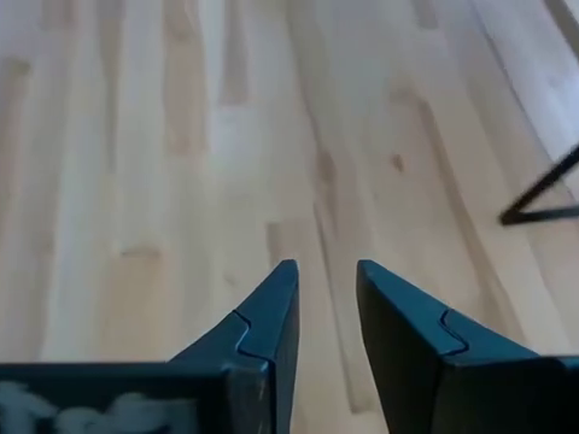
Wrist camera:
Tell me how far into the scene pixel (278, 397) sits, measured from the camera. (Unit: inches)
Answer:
Around 2.5 inches.
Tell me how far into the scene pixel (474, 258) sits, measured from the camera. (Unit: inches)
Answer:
Around 12.6 inches.
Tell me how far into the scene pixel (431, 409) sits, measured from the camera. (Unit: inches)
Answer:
Around 2.5 inches.
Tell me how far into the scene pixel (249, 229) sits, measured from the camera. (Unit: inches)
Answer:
Around 13.1 inches.
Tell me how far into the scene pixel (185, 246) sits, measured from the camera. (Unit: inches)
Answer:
Around 12.8 inches.
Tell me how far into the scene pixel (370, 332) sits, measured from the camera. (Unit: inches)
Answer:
Around 3.6 inches.
